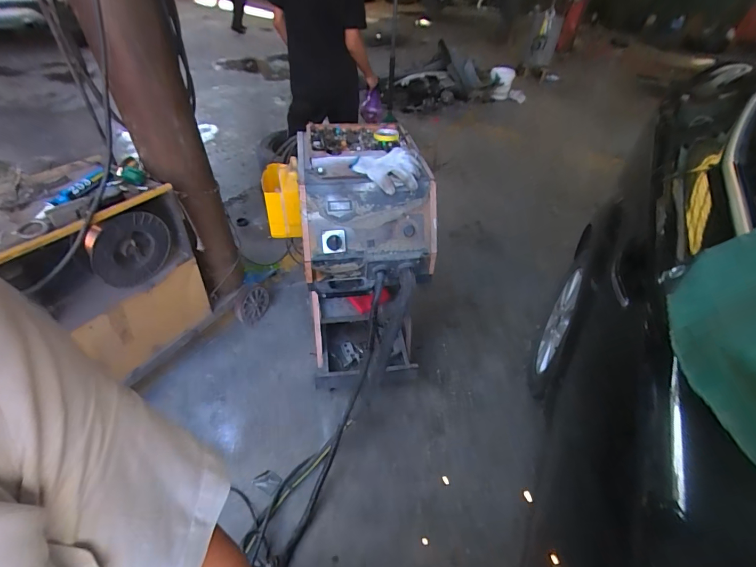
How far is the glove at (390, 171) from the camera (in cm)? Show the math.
Edge pixels: (351, 168), (421, 168)
Physical span ≈ 19.1 cm
Apparent span = 421 − 351 = 70 px
Focal length ≈ 380 px
Depth = focal length × physical span ÷ apparent span = 380 × 19.1 ÷ 70 = 103.7 cm
